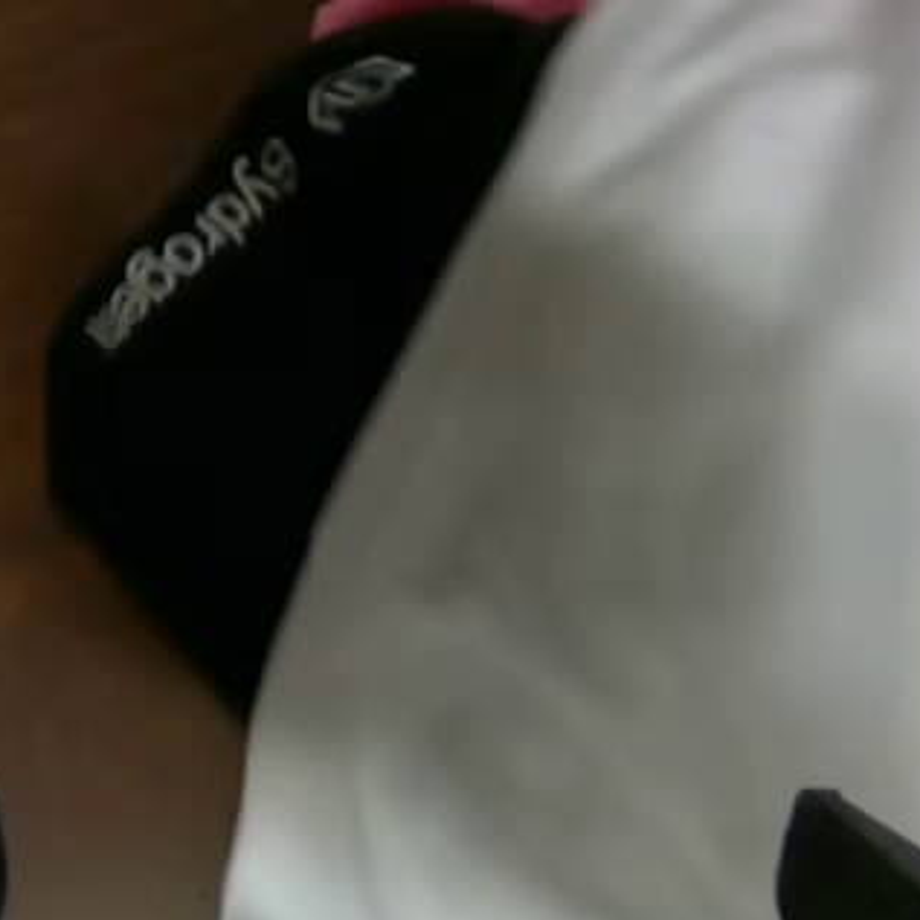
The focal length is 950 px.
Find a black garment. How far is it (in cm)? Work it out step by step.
Location: (230, 343)
Edge pixels: (130, 244), (391, 365)
Size in pixels = √((391 - 130)² + (365 - 244)²) = 288 px
True size ≈ 5.2 cm
Depth = focal length · true size / size in pixels = 950 · 5.2 / 288 = 17.2 cm
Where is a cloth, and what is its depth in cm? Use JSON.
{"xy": [828, 503], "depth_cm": 12.3}
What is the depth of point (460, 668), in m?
0.161
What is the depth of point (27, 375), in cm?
19.6
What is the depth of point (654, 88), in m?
0.131
